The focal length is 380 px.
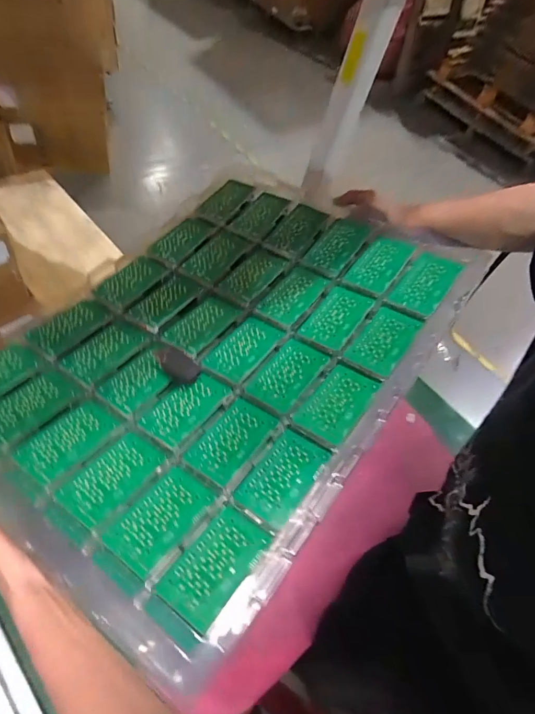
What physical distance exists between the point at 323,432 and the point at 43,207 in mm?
1912

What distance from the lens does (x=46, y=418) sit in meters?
0.406

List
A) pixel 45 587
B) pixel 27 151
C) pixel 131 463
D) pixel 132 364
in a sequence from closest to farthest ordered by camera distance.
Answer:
pixel 45 587
pixel 131 463
pixel 132 364
pixel 27 151

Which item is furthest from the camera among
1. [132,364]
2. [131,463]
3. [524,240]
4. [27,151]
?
[27,151]

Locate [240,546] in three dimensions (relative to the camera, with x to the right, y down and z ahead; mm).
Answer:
(-25, 185, 345)

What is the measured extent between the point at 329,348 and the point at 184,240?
0.299 metres

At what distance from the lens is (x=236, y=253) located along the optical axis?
2.036 feet

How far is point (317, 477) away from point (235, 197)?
0.509 m

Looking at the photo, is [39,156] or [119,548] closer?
[119,548]

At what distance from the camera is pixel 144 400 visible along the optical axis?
441mm

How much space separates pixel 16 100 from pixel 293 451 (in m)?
2.405

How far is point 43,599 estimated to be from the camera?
28.0 cm

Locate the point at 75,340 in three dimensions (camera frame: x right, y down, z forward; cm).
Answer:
(-25.6, -1.9, 49.2)

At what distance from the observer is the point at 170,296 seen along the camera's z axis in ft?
1.843

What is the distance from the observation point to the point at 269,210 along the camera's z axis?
67.9cm

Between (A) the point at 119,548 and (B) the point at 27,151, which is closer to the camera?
(A) the point at 119,548

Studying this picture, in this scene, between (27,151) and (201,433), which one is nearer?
(201,433)

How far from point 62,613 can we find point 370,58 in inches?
31.68

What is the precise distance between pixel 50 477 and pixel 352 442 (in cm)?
33.1

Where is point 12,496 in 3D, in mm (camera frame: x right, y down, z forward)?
(-262, 143, 345)

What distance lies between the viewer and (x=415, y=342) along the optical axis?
1.745 ft

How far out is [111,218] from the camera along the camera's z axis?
6.752 feet

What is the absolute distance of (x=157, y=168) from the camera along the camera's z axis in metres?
2.514
